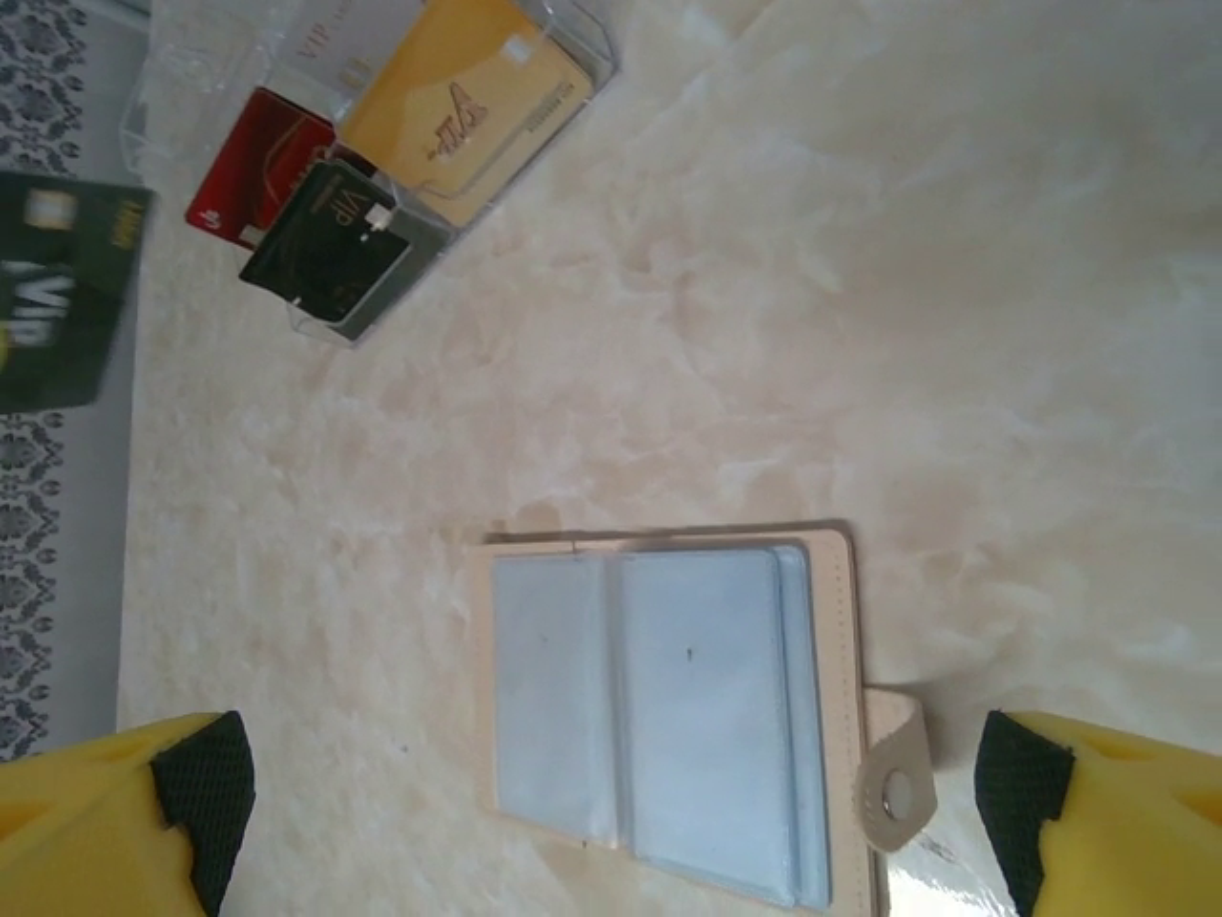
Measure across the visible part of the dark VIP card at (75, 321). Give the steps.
Real size ~ 7.0 cm
Edges: (75, 180), (75, 405)
Size in the image = 405 - 180 = 225 px
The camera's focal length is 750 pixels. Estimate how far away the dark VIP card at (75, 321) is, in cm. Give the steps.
Distance from the camera = focal length * real size / size in the image = 750 * 7.0 / 225 = 23.3 cm
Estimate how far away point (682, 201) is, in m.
0.242
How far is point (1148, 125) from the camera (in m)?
0.158
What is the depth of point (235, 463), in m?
0.479
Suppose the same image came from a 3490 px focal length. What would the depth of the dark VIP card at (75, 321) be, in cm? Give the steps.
Distance from the camera = focal length * real size / size in the image = 3490 * 7.0 / 225 = 108.6 cm
